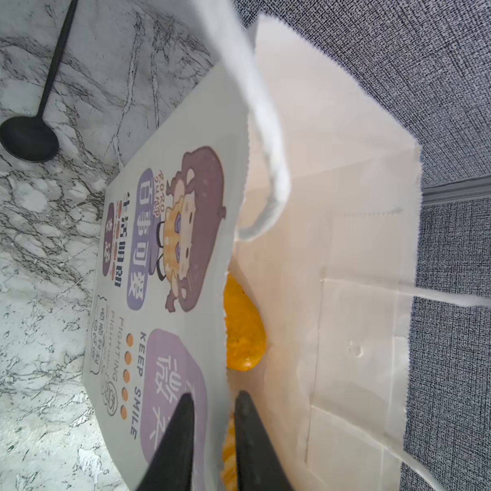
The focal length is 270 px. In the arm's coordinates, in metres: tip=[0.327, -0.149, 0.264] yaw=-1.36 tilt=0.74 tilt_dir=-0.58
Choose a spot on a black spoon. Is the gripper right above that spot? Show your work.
Black spoon: pixel (28, 138)
Spot straight below the gripper: (160, 369)
Offset right in the image ~ -0.055 m
Offset up in the image ~ 0.159 m
Image right, in the arm's axes = (cos(yaw), sin(yaw)) = (cos(-1.36), sin(-1.36)) = (0.209, -0.978)
Image up, in the arm's axes = (-sin(yaw), cos(yaw)) = (0.978, 0.209)
Move = offset right * image right + offset up * image up = -0.055 * (0.209, -0.978) + 0.159 * (0.978, 0.209) = (0.144, 0.087) m
Target = tip + move = (0.327, -0.149) + (0.144, 0.087) = (0.471, -0.062) m
Distance to move = sqrt(0.144**2 + 0.087**2) = 0.168 m
Lined up (within 0.02 m)? 0.168 >= 0.02, so no
